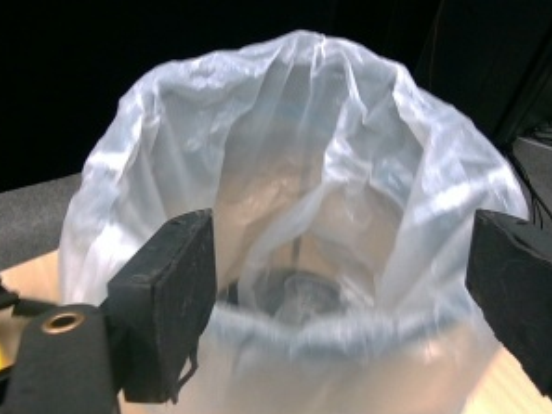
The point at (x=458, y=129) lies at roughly 254 mm from the camera.
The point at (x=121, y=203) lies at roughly 204 mm from the camera.
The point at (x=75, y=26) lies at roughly 988 mm from the camera.
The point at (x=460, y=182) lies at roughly 237 mm from the camera.
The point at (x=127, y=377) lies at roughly 70 mm from the camera.
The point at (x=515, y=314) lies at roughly 77 mm from the camera.
